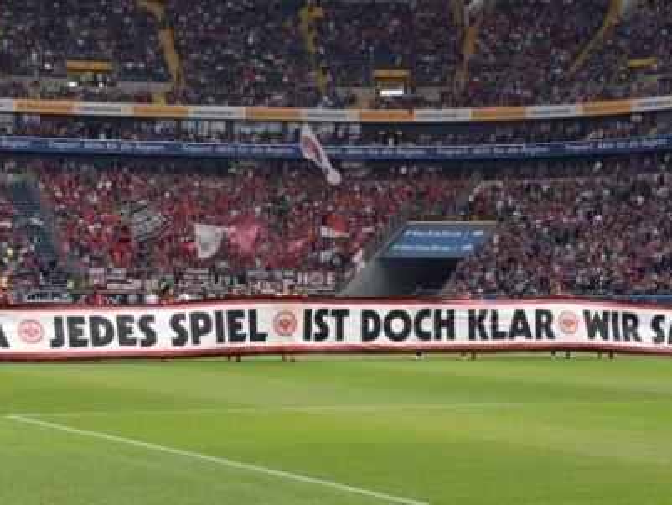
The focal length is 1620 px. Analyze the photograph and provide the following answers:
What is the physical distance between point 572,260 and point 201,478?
6300 centimetres

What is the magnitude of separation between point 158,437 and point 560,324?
19551 mm

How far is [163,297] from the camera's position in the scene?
34372 mm

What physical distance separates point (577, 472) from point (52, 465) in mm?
4440

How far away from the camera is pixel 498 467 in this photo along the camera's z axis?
14.0 meters

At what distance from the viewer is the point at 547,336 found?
34.7 m

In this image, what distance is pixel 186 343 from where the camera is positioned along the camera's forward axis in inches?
1252

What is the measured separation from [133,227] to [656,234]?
2516 centimetres

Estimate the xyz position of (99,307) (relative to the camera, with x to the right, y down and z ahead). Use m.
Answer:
(-4.53, 1.06, 31.07)

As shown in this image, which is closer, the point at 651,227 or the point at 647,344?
the point at 647,344

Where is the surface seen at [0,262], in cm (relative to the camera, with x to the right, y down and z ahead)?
(-1535, 46, 7423)

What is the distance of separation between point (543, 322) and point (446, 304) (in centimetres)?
226

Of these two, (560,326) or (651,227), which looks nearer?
(560,326)

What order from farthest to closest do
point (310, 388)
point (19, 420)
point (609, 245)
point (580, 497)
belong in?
point (609, 245)
point (310, 388)
point (19, 420)
point (580, 497)

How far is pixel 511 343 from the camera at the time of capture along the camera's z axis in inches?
1360

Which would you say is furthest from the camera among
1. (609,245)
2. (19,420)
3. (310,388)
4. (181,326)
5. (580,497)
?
(609,245)

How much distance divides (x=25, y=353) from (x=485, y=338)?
987cm

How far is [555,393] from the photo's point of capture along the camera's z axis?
2380 cm

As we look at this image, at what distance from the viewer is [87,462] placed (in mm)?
14042

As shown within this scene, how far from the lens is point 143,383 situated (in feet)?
82.7

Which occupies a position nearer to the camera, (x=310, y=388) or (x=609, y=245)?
(x=310, y=388)

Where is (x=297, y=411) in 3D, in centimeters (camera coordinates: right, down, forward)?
(-47, 195, 1990)

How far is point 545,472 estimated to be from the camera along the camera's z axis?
13.7 meters
